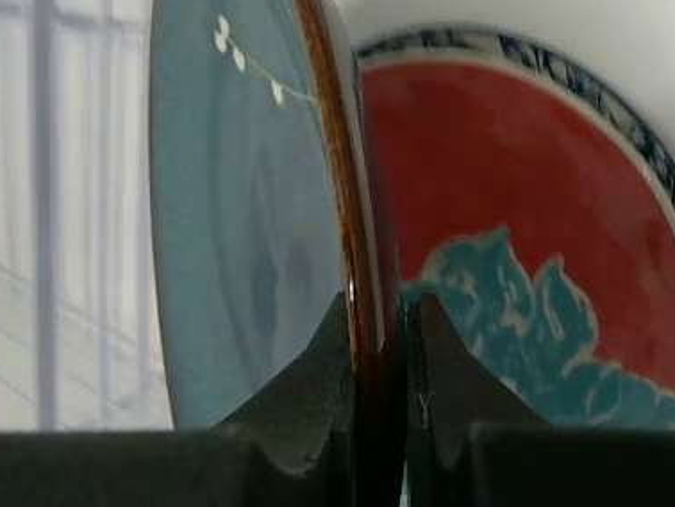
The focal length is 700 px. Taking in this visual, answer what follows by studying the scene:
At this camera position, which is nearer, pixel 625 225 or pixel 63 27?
pixel 625 225

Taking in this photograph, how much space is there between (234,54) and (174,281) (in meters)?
0.09

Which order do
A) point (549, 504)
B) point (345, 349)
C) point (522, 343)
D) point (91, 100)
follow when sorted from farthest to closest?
1. point (91, 100)
2. point (522, 343)
3. point (345, 349)
4. point (549, 504)

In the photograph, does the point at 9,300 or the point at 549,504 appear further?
the point at 9,300

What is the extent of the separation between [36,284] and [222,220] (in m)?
0.34

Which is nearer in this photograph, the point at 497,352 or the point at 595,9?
the point at 595,9

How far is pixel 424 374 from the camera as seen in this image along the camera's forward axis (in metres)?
0.10

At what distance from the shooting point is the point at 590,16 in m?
0.25

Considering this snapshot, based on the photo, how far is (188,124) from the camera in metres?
0.24

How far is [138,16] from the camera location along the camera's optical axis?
0.40m

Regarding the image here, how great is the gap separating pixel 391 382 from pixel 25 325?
50.7 cm

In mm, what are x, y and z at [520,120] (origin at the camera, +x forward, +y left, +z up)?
(242, -65, 47)

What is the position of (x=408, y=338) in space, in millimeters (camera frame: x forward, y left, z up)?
(117, -12, -14)

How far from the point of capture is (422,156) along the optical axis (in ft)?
0.91

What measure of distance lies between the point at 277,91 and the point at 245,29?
0.02m

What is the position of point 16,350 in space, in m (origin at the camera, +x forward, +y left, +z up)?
(0.570, 0.249, -0.075)

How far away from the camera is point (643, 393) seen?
9.34 inches

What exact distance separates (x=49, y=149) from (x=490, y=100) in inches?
13.59

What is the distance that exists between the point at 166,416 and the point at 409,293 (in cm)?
23.4

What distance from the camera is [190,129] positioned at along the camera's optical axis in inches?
9.43

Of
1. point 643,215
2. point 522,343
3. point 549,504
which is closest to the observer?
point 549,504

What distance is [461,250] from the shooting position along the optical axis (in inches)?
10.98

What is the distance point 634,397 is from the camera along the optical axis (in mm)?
241
